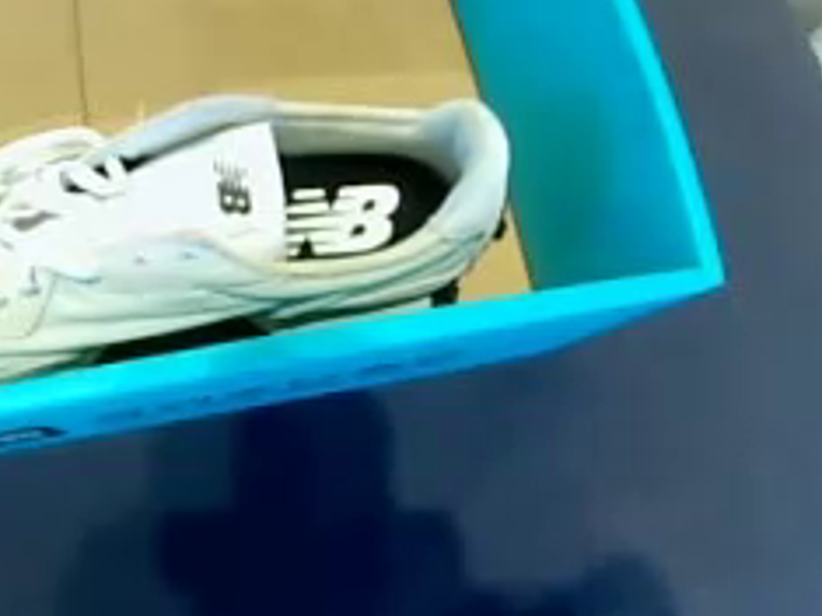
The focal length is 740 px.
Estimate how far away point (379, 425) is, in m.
0.35
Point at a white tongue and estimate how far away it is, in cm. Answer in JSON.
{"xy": [218, 187], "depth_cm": 24.4}
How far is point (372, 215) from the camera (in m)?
0.31
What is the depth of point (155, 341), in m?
0.27
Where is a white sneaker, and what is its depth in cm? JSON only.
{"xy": [33, 257], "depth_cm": 23.8}
